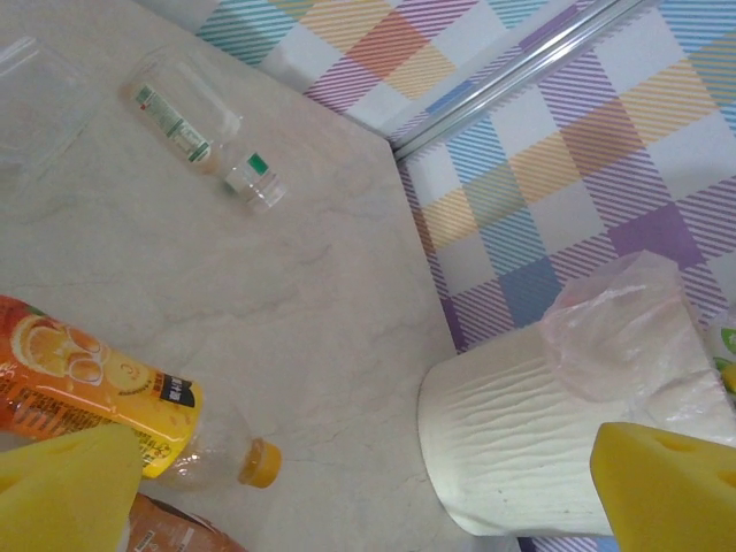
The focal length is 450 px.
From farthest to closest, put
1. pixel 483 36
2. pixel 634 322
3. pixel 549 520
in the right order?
1. pixel 483 36
2. pixel 549 520
3. pixel 634 322

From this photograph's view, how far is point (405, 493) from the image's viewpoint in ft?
1.555

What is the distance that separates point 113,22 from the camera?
1.385 ft

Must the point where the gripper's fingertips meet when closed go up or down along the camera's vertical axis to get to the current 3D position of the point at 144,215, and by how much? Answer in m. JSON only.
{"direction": "up", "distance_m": 0.086}

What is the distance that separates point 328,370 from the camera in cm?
45.9

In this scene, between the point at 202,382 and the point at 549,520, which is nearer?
the point at 202,382

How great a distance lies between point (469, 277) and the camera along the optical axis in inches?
30.21

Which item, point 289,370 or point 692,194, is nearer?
point 289,370

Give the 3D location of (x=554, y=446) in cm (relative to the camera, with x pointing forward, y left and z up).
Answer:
(40.7, -17.6, -15.4)

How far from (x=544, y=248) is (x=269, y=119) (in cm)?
44.7

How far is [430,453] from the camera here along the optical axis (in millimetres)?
516

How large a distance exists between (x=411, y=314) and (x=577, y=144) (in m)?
0.364

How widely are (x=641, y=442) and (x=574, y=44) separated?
0.748m

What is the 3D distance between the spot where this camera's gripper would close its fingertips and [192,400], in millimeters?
208

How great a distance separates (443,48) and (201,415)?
606mm

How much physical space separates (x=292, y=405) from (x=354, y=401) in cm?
8.6

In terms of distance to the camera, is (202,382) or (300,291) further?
(300,291)

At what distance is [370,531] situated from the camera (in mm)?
418

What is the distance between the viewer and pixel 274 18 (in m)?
0.529

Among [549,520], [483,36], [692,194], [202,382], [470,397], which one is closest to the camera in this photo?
[202,382]

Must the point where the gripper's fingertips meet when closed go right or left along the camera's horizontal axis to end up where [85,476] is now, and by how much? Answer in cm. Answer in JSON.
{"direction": "left", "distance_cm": 4.8}

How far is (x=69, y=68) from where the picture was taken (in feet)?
0.993

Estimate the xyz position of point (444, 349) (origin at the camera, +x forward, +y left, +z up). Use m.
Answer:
(0.665, -0.122, -0.105)

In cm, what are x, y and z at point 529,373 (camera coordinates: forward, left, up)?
(44.5, -16.6, -9.5)

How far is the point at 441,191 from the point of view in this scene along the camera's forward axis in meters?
0.816

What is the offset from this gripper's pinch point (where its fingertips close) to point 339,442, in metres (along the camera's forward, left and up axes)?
(0.339, 0.021, -0.123)

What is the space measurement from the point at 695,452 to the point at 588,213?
660mm
